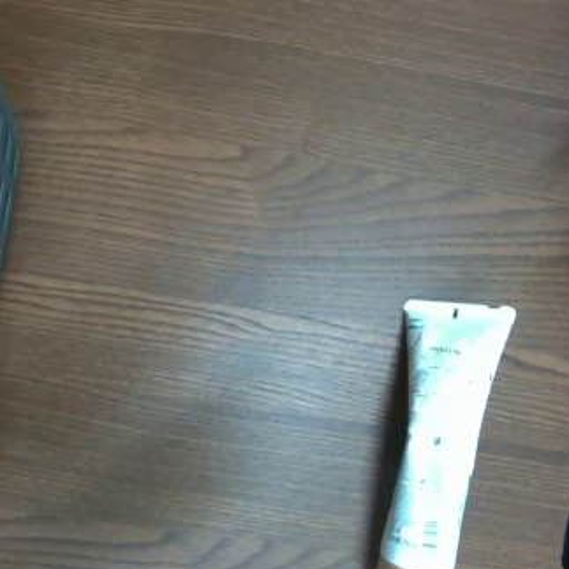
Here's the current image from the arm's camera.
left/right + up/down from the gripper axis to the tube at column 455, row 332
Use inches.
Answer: You'd move 5.4 inches to the right and 4.4 inches down.
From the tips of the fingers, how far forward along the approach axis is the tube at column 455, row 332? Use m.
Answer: Looks like 0.284 metres.
